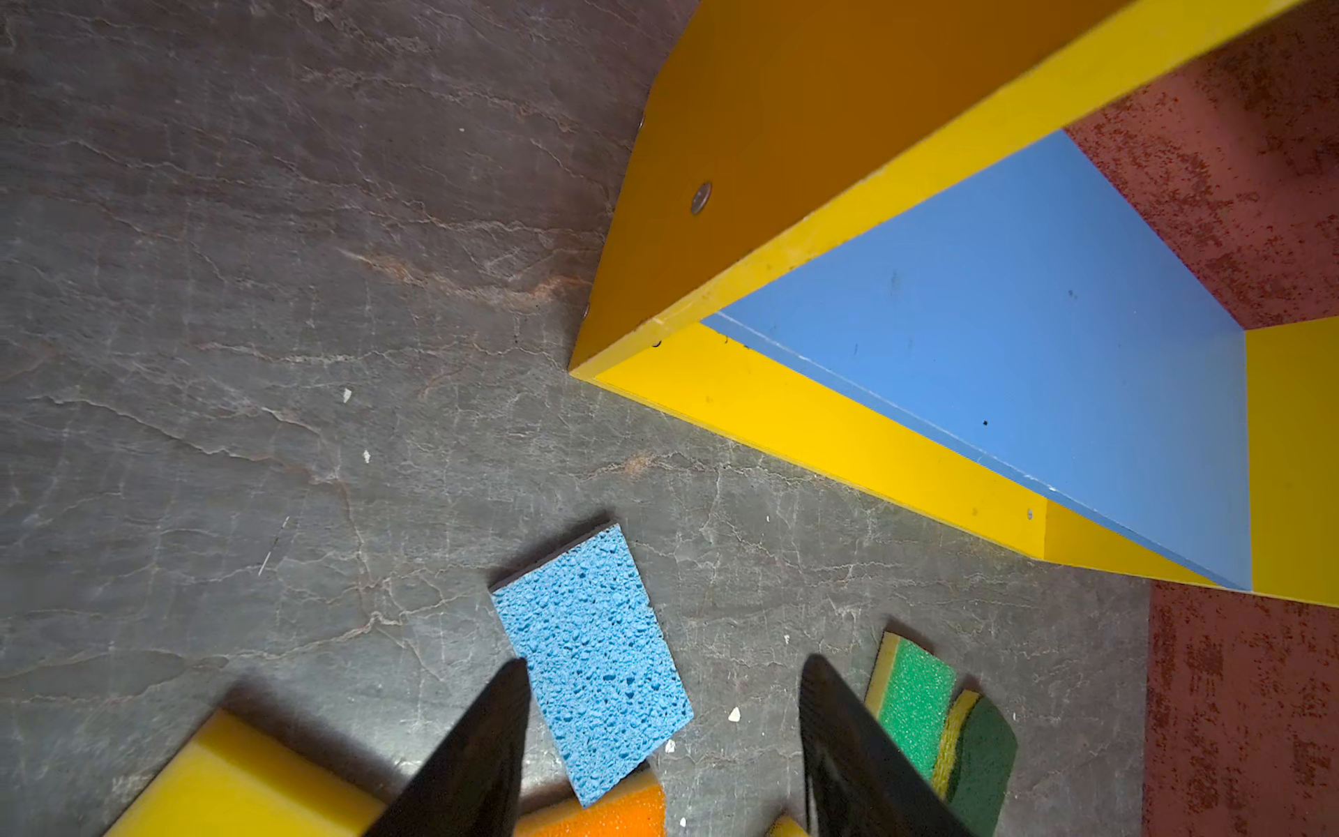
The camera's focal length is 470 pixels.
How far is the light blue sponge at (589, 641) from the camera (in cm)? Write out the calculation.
Actual size ≈ 12.1 cm
Endpoints: (553, 557), (641, 761)
Size in the image = √((641 - 553)² + (761 - 557)²) = 222 px
Depth = focal length · actual size / size in the image = 470 · 12.1 / 222 = 25.6 cm
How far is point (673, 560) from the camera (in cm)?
30.2
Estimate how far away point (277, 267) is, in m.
0.221
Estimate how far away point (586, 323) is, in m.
0.273
